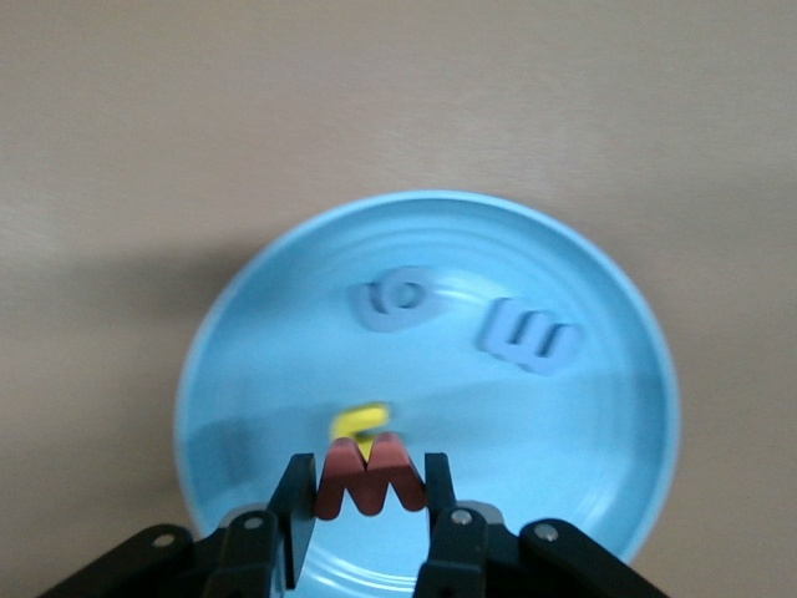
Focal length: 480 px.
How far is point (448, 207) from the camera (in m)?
0.180
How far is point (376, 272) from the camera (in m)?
0.195
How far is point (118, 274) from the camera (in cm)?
19.7
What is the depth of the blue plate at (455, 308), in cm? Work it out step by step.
Real span ≈ 18.5 cm
Edge pixels: (191, 353), (674, 384)
Span in the image = √((674 − 191)² + (384 − 353)²) = 484 px
Distance = focal length × real span / span in the image = 480 × 18.5 / 484 = 18.3 cm
